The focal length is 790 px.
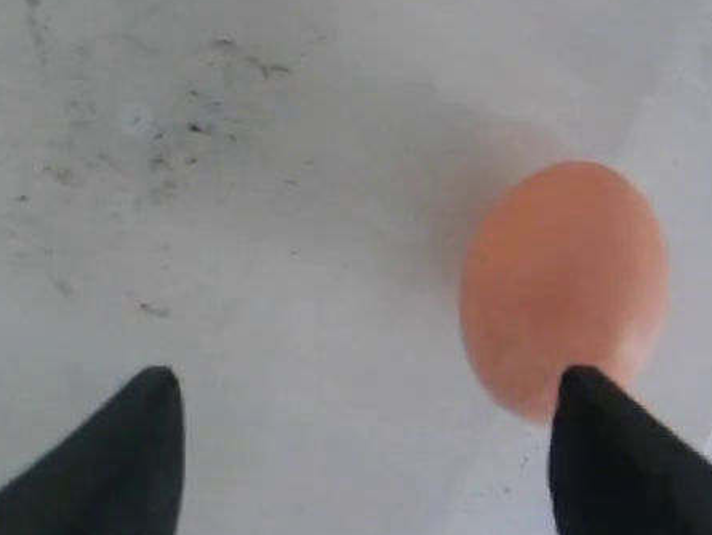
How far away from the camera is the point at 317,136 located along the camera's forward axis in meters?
0.19

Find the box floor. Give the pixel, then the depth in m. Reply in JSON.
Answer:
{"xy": [184, 103], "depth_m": 0.182}

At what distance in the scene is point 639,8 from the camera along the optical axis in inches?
7.06

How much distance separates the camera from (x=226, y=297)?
0.656 ft

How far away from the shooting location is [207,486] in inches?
8.47

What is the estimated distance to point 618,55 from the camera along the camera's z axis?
18.3 cm

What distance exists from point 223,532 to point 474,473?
6.9cm

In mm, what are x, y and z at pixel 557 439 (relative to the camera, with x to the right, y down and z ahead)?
(29, 25, 117)

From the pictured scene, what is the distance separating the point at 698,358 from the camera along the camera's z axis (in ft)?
0.69

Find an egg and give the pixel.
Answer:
(564,285)

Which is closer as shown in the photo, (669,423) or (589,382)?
(589,382)

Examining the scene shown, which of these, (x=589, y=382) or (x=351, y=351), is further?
(x=351, y=351)

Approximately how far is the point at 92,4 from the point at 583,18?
0.366 ft

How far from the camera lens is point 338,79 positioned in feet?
0.60

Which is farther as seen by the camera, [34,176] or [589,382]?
[34,176]

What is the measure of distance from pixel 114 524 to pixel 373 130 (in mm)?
117

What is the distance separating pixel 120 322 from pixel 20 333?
0.02 meters

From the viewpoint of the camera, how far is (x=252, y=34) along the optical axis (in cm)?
17.9

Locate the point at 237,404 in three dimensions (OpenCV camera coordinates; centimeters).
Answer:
(-3.1, 3.5, 20.9)
